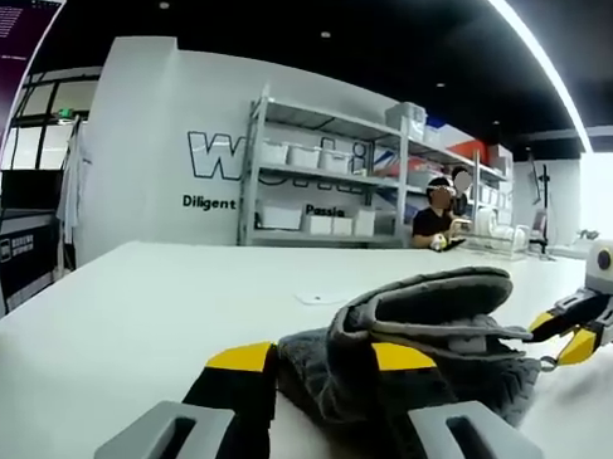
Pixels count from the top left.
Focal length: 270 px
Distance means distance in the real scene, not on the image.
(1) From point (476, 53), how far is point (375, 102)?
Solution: 5.1 ft
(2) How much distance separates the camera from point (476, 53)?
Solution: 6.6 ft
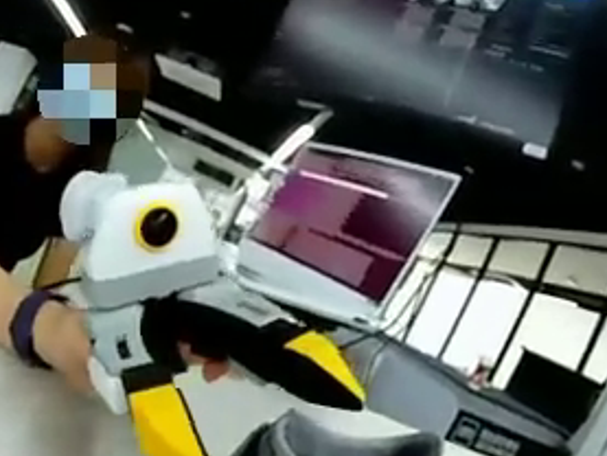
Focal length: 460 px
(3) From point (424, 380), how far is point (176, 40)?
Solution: 11.9 ft
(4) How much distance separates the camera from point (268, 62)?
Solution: 3.1 ft
